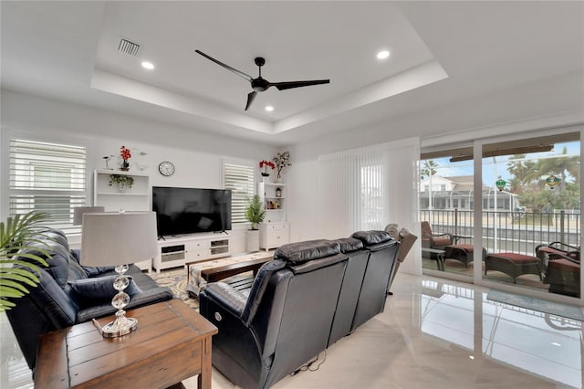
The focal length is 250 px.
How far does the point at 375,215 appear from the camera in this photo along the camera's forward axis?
483cm

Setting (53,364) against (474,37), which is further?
(474,37)

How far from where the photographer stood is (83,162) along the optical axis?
412 cm

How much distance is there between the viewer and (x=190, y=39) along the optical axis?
9.45ft

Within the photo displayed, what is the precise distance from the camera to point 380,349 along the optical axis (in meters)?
2.24

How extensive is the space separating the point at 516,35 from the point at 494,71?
71cm

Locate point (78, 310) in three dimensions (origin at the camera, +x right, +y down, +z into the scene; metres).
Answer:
(-1.36, 0.74, 1.59)

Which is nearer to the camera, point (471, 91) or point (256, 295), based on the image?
point (256, 295)

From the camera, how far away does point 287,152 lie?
21.9 feet

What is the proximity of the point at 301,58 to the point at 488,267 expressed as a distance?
4.10 meters

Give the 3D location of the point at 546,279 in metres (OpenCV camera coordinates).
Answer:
(3.43, 1.15, 3.38)

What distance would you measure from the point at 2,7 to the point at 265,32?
220cm

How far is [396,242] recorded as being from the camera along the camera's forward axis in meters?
2.50

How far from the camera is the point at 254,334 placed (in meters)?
1.55

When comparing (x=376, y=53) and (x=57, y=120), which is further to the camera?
(x=57, y=120)

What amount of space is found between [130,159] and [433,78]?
5032mm

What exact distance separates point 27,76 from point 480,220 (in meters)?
6.56

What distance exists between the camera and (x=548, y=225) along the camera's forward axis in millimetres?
3299

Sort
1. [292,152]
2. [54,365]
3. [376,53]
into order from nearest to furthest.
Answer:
[54,365] < [376,53] < [292,152]

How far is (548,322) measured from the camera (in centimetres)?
271

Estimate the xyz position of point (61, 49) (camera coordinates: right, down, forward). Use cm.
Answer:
(-241, -151, 262)

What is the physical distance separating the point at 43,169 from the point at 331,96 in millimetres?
4692

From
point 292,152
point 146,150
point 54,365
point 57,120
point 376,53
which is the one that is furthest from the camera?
point 292,152
